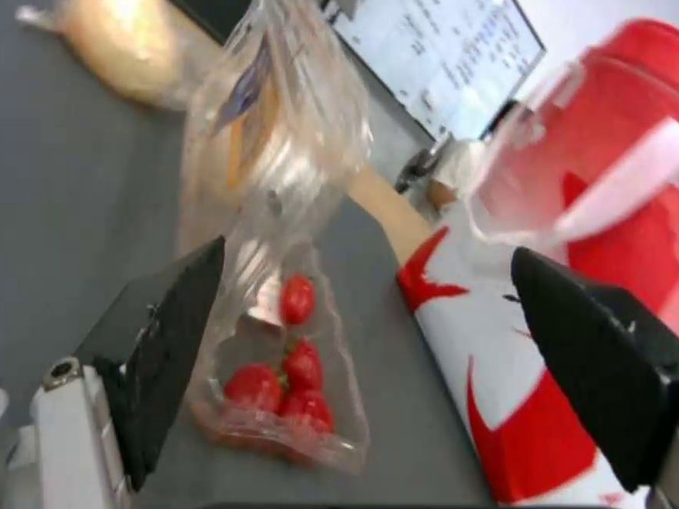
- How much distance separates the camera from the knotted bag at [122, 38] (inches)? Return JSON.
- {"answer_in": 9.7}
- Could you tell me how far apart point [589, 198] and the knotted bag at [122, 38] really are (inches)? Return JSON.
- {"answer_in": 12.6}
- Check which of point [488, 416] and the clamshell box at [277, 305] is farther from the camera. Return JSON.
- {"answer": "point [488, 416]"}
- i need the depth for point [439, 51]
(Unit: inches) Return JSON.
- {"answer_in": 116.9}
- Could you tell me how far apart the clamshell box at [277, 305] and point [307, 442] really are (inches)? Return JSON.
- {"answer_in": 3.2}
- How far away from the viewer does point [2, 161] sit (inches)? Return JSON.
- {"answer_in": 6.8}
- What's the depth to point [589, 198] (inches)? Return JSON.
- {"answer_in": 9.7}
